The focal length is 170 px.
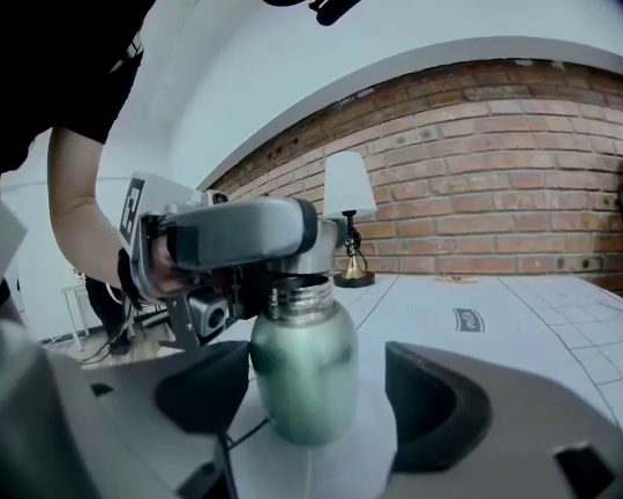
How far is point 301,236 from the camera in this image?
0.282 feet

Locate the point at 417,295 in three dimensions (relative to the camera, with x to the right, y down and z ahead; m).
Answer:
(0.241, 0.103, 0.354)

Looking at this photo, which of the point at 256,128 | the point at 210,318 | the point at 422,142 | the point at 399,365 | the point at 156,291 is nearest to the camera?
the point at 399,365

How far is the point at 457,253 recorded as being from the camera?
431 mm

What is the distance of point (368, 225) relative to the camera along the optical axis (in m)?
0.600

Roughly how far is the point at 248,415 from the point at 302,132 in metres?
0.938

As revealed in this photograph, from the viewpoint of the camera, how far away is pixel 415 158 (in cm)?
47.6

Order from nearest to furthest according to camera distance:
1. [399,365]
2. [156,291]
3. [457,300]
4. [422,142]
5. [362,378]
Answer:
1. [399,365]
2. [156,291]
3. [362,378]
4. [457,300]
5. [422,142]

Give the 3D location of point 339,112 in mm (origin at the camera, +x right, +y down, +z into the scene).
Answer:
(115, -563, 611)

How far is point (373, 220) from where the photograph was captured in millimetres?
587

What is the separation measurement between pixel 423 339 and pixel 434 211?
1.383ft

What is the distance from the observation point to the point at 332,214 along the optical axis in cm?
46.9

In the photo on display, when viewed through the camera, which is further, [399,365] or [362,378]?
[362,378]

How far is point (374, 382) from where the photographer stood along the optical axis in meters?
0.144

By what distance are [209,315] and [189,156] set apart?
1745 millimetres

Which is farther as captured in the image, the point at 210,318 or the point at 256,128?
the point at 256,128

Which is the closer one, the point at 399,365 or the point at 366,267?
the point at 399,365

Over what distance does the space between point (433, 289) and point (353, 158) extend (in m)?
0.405

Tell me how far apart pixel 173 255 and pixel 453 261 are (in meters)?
0.628

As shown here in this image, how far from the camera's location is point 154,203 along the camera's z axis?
0.365ft

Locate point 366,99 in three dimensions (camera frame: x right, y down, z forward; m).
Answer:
(0.208, -0.575, 0.538)

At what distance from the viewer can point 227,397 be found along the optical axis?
49 millimetres

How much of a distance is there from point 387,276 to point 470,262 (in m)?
0.264
